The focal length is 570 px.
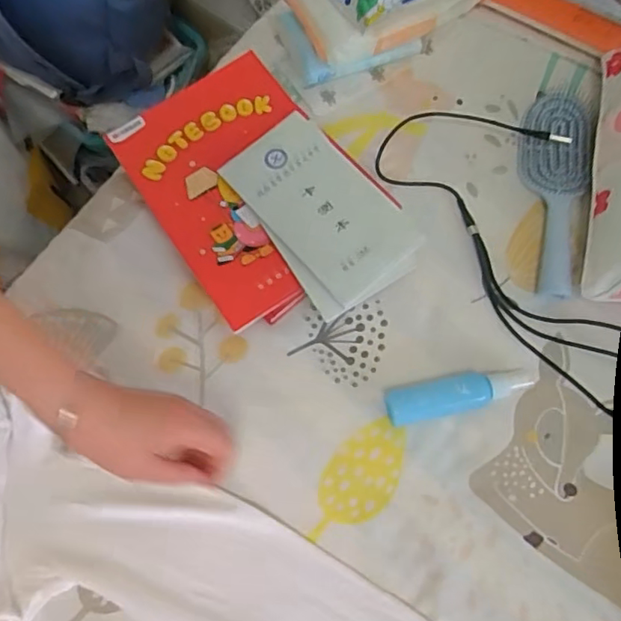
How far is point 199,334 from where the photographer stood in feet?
1.785

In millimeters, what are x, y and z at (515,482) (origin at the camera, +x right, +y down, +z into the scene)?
(174, 146, 487)

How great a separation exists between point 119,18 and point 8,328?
1.875 ft

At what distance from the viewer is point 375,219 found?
0.547m

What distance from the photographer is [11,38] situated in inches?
31.60

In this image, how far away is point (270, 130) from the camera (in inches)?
22.98

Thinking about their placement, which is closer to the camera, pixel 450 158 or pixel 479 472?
pixel 479 472

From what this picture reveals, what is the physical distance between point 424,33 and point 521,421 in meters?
0.416

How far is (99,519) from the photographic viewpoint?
0.488m

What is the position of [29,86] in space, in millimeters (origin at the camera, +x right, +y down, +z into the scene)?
(-429, -342, 876)

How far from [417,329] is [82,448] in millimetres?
304

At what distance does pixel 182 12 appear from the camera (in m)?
0.919

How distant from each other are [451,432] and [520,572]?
123 mm

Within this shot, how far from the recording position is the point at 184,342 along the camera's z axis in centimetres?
54.0

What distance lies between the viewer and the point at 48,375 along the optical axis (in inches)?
15.38

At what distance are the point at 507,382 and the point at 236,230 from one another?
0.289 metres

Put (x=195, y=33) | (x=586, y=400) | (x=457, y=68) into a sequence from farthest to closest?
(x=195, y=33) > (x=457, y=68) > (x=586, y=400)

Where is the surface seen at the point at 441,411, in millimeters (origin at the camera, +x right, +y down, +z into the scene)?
(113, 87, 494)

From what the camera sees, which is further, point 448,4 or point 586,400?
point 448,4

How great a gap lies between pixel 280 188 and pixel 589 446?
0.368 metres

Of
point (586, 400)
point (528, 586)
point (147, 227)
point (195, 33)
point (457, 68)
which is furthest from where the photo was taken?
point (195, 33)

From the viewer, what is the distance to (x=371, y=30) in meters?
0.579

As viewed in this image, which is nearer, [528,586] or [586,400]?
[528,586]
